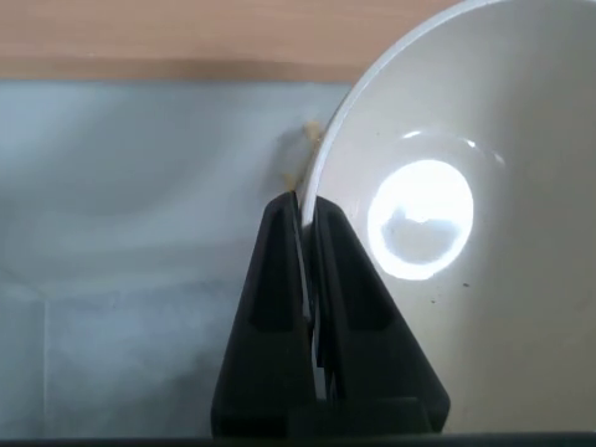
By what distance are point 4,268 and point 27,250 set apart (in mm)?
106

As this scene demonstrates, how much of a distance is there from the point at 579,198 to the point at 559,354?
0.209 feet

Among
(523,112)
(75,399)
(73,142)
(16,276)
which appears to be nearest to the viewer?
(523,112)

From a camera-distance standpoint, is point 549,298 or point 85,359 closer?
point 549,298

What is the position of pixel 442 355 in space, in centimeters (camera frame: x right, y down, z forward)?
(5.9, 5.5, 17.1)

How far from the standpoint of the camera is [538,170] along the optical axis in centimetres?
17.8

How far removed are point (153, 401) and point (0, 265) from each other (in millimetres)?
442

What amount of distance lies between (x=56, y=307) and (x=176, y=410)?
32.3 centimetres

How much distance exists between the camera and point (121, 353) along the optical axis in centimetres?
80.9

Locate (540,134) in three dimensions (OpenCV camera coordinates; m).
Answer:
(0.098, -0.036, 0.171)

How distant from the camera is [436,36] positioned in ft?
0.419

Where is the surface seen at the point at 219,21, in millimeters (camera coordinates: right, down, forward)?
(-40, -102, 203)

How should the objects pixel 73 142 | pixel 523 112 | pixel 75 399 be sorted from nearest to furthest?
1. pixel 523 112
2. pixel 73 142
3. pixel 75 399

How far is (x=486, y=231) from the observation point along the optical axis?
0.189 m

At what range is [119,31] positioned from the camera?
7.20 inches

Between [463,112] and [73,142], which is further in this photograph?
[73,142]

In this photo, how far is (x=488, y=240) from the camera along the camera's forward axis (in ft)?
0.619

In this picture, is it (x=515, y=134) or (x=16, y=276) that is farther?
(x=16, y=276)

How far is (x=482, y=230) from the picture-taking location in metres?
0.189

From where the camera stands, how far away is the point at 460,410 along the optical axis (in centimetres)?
15.4

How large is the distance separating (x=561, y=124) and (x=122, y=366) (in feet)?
2.796

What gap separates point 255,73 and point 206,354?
765 millimetres

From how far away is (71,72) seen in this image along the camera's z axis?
18.0 centimetres
